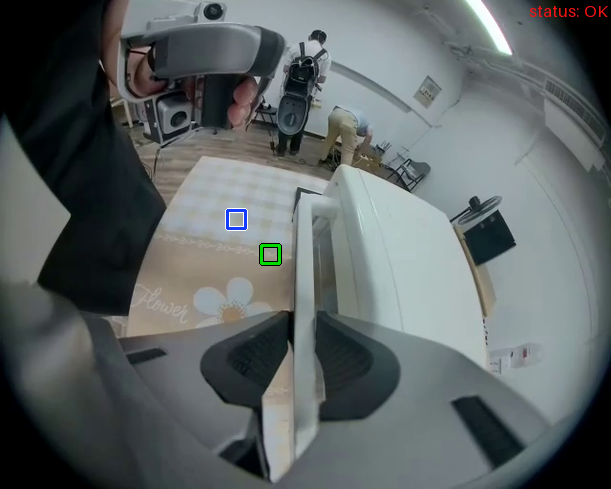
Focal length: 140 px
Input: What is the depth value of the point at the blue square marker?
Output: That's 0.38 metres.
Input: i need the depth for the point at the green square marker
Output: Looks like 0.37 metres.
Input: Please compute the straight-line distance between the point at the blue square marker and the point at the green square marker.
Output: My estimate is 0.14 metres.
